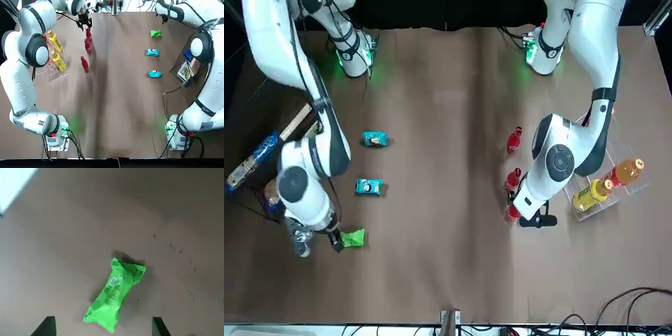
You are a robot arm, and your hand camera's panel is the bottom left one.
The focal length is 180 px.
jaw tip to the green chips near (114, 294) distance:
131 mm
